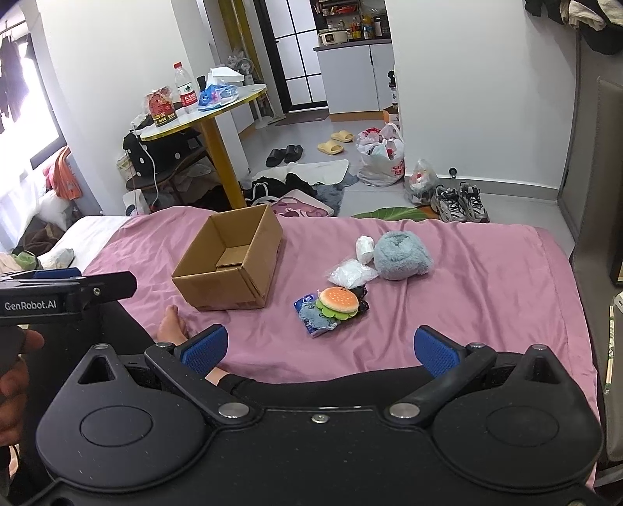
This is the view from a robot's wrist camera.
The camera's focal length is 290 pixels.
Q1. Distance between pixel (366, 93) and the blue packet at (308, 311) please
Report lengths in inches. Reply in plain English.
A1. The straight-line distance between pixel (366, 93) and the blue packet at (308, 311) is 88.3 inches.

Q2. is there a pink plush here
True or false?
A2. false

Q3. Does the photo show a burger plush? True or false?
A3. true

